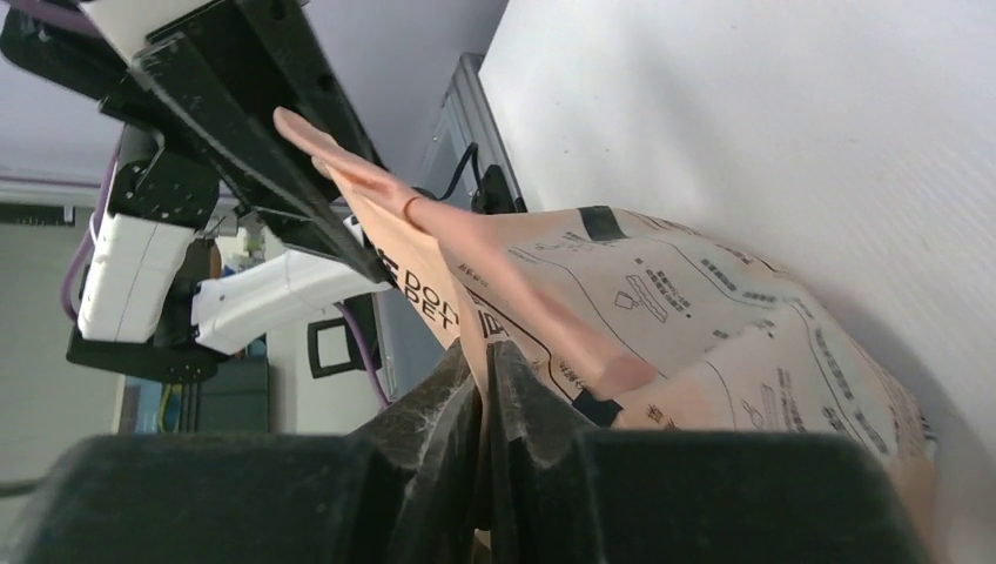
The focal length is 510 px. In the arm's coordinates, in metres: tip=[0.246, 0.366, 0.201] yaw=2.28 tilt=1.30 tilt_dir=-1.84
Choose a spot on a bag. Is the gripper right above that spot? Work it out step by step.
Bag: at (675, 335)
Going straight down, the gripper lands at: (714, 335)
Gap right in the image ≈ -0.009 m
Gap up in the image ≈ 0.000 m
Image right, in the arm's axes = (cos(yaw), sin(yaw)) = (cos(2.28), sin(2.28)) = (-0.651, 0.759)
Image up, in the arm's axes = (-sin(yaw), cos(yaw)) = (-0.759, -0.651)
Move = gap right × image right + gap up × image up = -0.009 × (-0.651, 0.759) + 0.000 × (-0.759, -0.651) = (0.006, -0.007) m
Target = tip + move = (0.246, 0.366) + (0.006, -0.007) = (0.252, 0.359) m
Distance to move = √(0.006² + (-0.007)²) = 0.009 m
Lined up (within 0.02 m)? 0.009 < 0.02, so yes
